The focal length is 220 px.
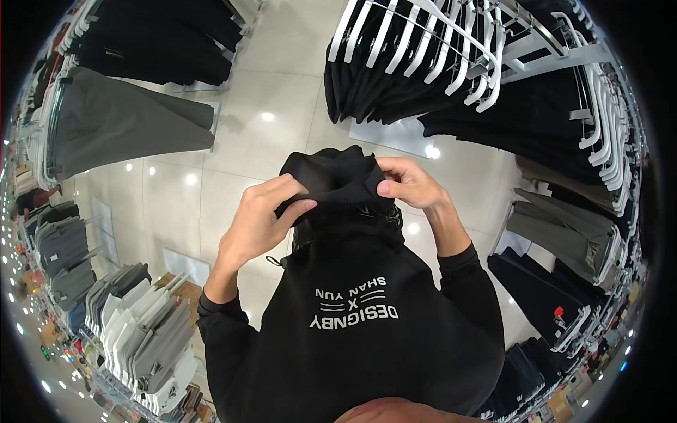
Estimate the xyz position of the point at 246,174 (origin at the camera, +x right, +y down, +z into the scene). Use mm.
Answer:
(-601, -310, 1529)

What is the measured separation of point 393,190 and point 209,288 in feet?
1.07

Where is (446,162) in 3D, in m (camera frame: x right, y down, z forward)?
(0.898, -0.400, 1.404)

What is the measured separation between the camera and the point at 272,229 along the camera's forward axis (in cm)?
26.1

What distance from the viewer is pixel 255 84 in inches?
51.56

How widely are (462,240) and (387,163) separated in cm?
22.8

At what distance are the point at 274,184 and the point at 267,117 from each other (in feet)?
4.40

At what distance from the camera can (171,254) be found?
168.5 centimetres

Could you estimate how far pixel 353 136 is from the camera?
136.0 centimetres

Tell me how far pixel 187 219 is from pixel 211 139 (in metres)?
0.80

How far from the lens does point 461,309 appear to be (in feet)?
0.81

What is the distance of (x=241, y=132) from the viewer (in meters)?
1.44

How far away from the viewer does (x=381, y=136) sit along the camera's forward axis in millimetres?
1349

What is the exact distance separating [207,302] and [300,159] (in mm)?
311

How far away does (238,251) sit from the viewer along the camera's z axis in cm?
25.9

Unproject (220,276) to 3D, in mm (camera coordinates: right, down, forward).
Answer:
(-157, 90, 285)

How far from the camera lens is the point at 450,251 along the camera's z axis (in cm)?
37.1
